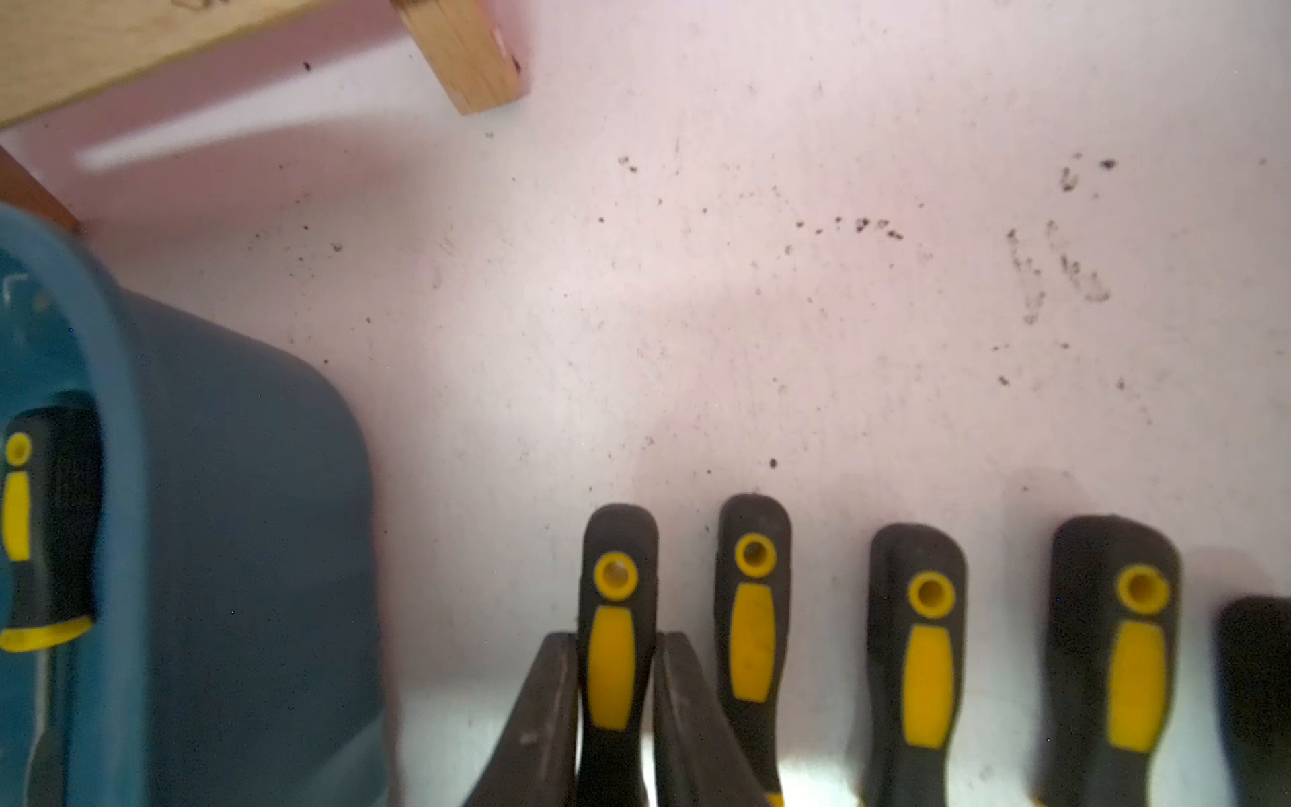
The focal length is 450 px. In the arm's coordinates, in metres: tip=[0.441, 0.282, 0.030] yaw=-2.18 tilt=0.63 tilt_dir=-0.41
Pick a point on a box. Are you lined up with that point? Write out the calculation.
Box: at (243, 524)
Going straight down, the gripper lands at: (630, 661)
Offset right in the picture ~ -0.069 m
Offset up in the picture ~ 0.027 m
Picture right, in the arm's axes = (cos(yaw), sin(yaw)) = (cos(-2.18), sin(-2.18)) = (-0.572, -0.820)
Picture up, in the arm's axes = (-sin(yaw), cos(yaw)) = (0.820, -0.572)
Move = offset right * picture right + offset up * picture up = -0.069 * (-0.572, -0.820) + 0.027 * (0.820, -0.572) = (0.062, 0.041) m
Target = tip + move = (0.441, 0.282) + (0.062, 0.041) = (0.503, 0.323) m
Distance to move = sqrt(0.062**2 + 0.041**2) = 0.074 m
Lined up (within 0.02 m)? 0.074 >= 0.02, so no
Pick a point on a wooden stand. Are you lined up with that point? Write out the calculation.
Wooden stand: at (462, 57)
Going straight down, the gripper lands at: (630, 661)
Offset right in the picture ~ -0.043 m
Offset up in the picture ~ 0.136 m
Picture right, in the arm's axes = (cos(yaw), sin(yaw)) = (cos(-2.18), sin(-2.18)) = (-0.572, -0.820)
Picture up, in the arm's axes = (-sin(yaw), cos(yaw)) = (0.820, -0.572)
Move = offset right * picture right + offset up * picture up = -0.043 * (-0.572, -0.820) + 0.136 * (0.820, -0.572) = (0.136, -0.043) m
Target = tip + move = (0.441, 0.282) + (0.136, -0.043) = (0.577, 0.239) m
Distance to move = sqrt(0.136**2 + (-0.043)**2) = 0.143 m
Lined up (within 0.02 m)? 0.143 >= 0.02, so no
